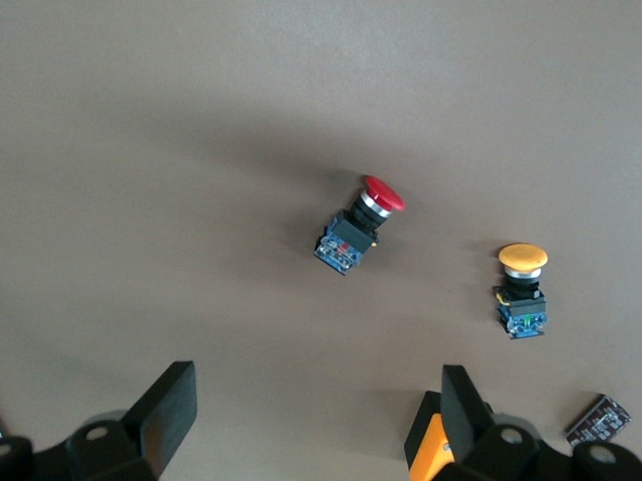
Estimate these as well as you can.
How far does the arm still need to advance before the fingertips are even with the yellow-capped button at (521, 287)?
A. 278 mm
B. 197 mm
Answer: B
